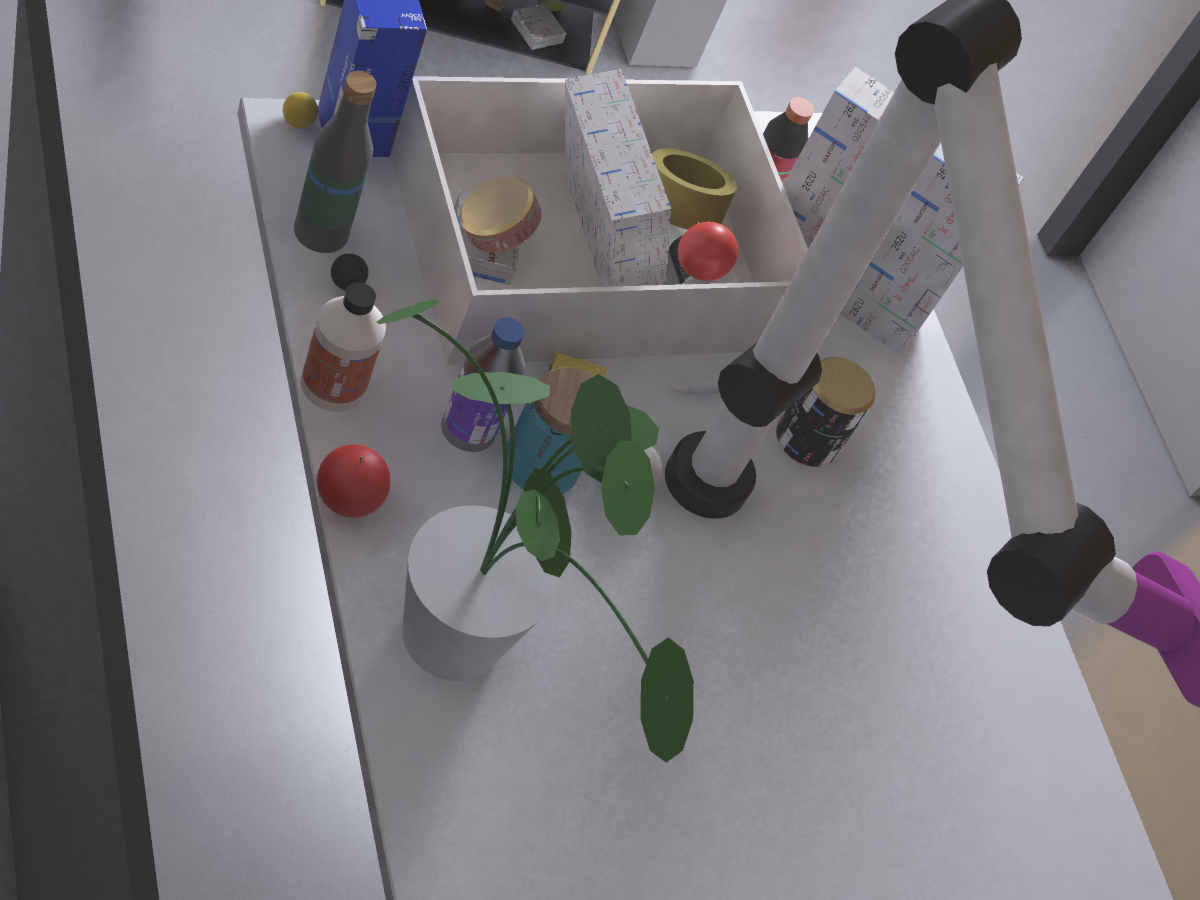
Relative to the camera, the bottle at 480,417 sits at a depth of 1.92 metres.
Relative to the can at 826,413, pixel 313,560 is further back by 0.88 metres.
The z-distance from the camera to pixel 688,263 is 2.07 metres.
